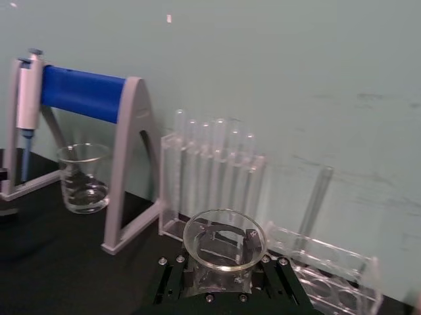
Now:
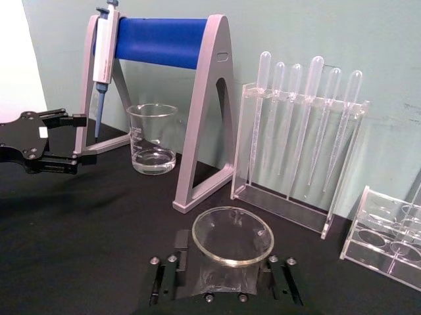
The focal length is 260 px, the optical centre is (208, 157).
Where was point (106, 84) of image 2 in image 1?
[32, 130]
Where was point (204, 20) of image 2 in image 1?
[123, 80]
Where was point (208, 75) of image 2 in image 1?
[128, 129]
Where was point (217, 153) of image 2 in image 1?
[150, 189]
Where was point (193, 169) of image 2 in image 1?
[118, 214]
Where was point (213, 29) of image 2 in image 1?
[131, 89]
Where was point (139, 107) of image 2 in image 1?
[70, 148]
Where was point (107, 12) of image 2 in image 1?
[30, 62]
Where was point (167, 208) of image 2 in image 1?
[96, 251]
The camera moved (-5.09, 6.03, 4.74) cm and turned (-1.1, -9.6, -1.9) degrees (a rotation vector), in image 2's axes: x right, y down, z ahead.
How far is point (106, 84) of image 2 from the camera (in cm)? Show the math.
Match in image 1: (32, 130)
Lens distortion: small
Corrected for the turn = (32, 130) rotated by (1.1, 9.6, 1.9) degrees = (90, 123)
Shift in y = 123 − 84 = 39 px
Pixels from centre = 123 − 157 = -34 px
Depth = (focal length × move down − pixels from centre × move ahead) ÷ shift = (260 × 6.03 − (-34) × 4.74) ÷ 39 = (1567.8 − (-161.16)) ÷ 39 = 1728.96 ÷ 39 = 44.3 cm
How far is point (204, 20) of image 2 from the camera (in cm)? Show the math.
Match in image 1: (123, 80)
Lens distortion: small
Corrected for the turn = (123, 80) rotated by (1.1, 9.6, 1.9) degrees = (171, 76)
Shift in y = 76 − 20 = 56 px
Pixels from centre = 76 − 157 = -81 px
Depth = (focal length × move down − pixels from centre × move ahead) ÷ shift = (260 × 6.03 − (-81) × 4.74) ÷ 56 = (1567.8 − (-383.94)) ÷ 56 = 1951.74 ÷ 56 = 34.9 cm
